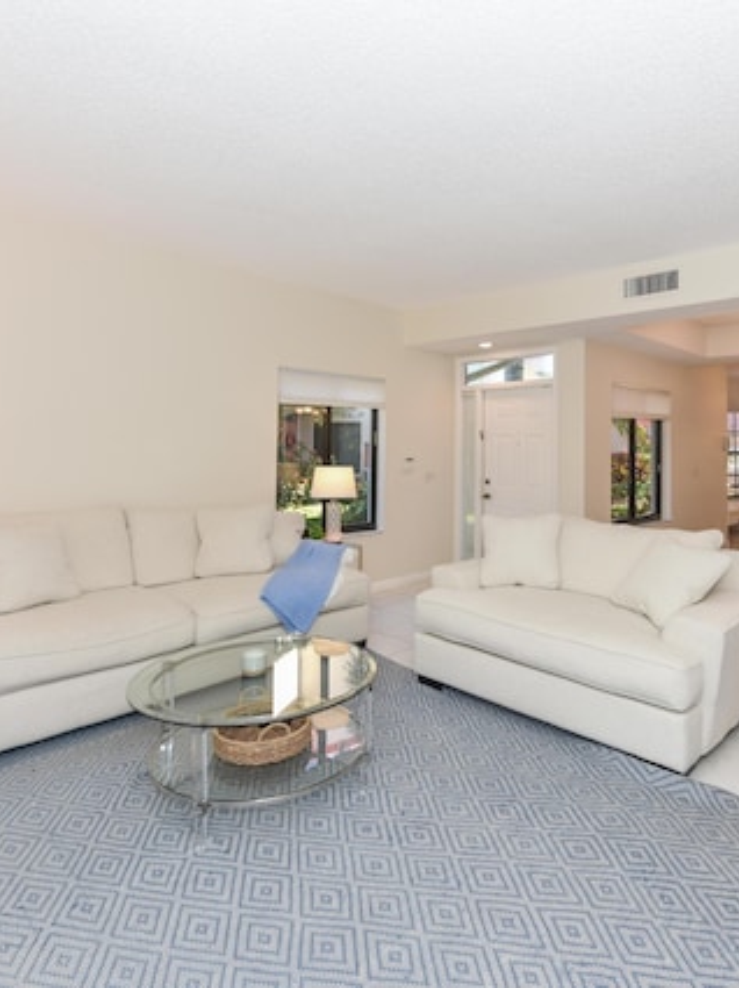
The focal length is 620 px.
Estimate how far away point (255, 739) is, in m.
2.357
